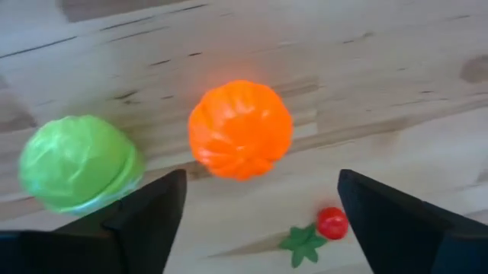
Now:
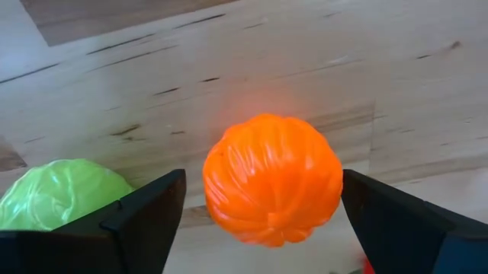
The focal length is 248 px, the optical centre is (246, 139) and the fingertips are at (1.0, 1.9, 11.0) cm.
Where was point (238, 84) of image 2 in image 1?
[215, 58]
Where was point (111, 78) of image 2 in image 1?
[116, 50]
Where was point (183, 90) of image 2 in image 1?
[172, 62]
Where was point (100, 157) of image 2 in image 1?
[102, 118]
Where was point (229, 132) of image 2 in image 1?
[209, 94]
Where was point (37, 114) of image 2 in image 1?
[52, 79]
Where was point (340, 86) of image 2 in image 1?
[291, 61]
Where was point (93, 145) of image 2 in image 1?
[96, 107]
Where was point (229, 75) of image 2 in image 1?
[209, 51]
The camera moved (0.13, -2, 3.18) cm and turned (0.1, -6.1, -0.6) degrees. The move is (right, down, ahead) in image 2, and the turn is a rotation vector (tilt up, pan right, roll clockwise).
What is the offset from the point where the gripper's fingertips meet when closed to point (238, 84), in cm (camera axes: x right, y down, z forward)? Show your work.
Match in image 1: (215, 58)
Lens distortion: small
With the camera's turn undone = (215, 58) rotated by (-0.1, 6.1, 0.6) degrees = (242, 59)
Shift in y = 59 − 84 = -25 px
Pixels from centre = 59 − 139 = -80 px
Depth = (focal length × move down − pixels from centre × move ahead) ÷ shift = (248 × (-2) − (-80) × 3.18) ÷ (-25) = (-496 − (-254.4)) ÷ (-25) = -241.6 ÷ (-25) = 9.7 cm
Right of the camera = (x − centre x) × depth ÷ focal length = (238 − 246) × 9.7 ÷ 248 = -0.3 cm
Down from the camera = (y − centre y) × depth ÷ focal length = (84 − 139) × 9.7 ÷ 248 = -2.2 cm
From the fingertips = (right, down, depth) − fingertips = (-0.3, -2.2, 9.7) − (1.0, 1.9, 11.0) = (-1.3, -4.1, -1.3) cm
Would closing now pinch that exact spot? no
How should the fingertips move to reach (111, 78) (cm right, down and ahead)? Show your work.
Match in image 1: (116, 50)
Lens distortion: small
With the camera's turn undone = (116, 50) rotated by (-0.1, 6.1, 0.6) degrees = (149, 54)
Shift in x = 149 − 111 = 38 px
Pixels from centre = 149 − 246 = -97 px
Depth = (focal length × move right − pixels from centre × move ahead) ÷ shift = (248 × 0.13 − (-97) × 3.18) ÷ 38 = (32.24 − (-308.46)) ÷ 38 = 340.7 ÷ 38 = 9.0 cm
Right of the camera = (x − centre x) × depth ÷ focal length = (111 − 246) × 9.0 ÷ 248 = -4.9 cm
Down from the camera = (y − centre y) × depth ÷ focal length = (78 − 139) × 9.0 ÷ 248 = -2.2 cm
From the fingertips = (right, down, depth) − fingertips = (-4.9, -2.2, 9.0) − (1.0, 1.9, 11.0) = (-5.9, -4.1, -2.0) cm
Would closing now pinch that exact spot? no
